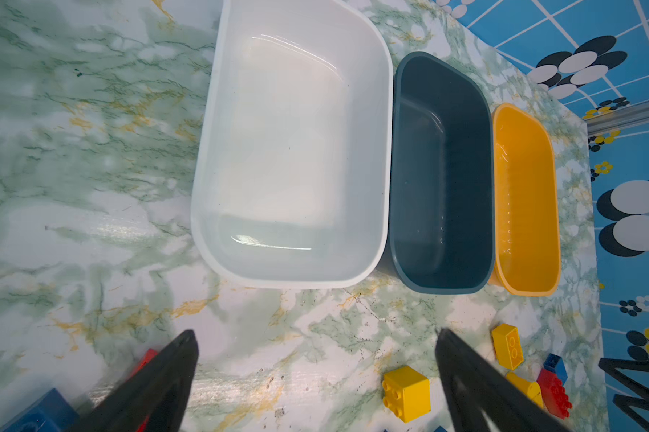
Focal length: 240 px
So is the yellow-orange tub seen at (526, 263) left of the fingers, or right of them?
right
How far am I from the white tub seen at (289, 201), measured at the fingertips? No need to be exact.
~169mm
how far till the fingertips are even with the yellow-orange tub seen at (526, 263)
No need to be exact.
~239mm
